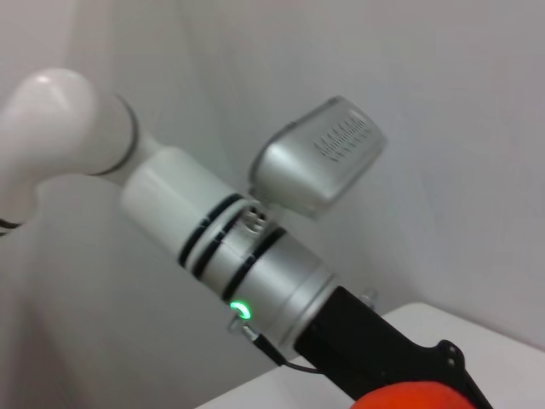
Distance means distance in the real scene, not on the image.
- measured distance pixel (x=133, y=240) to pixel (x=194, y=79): 47 cm.
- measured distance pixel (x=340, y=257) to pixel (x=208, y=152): 58 cm.
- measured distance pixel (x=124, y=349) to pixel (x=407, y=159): 114 cm.
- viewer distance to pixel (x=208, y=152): 143 cm.
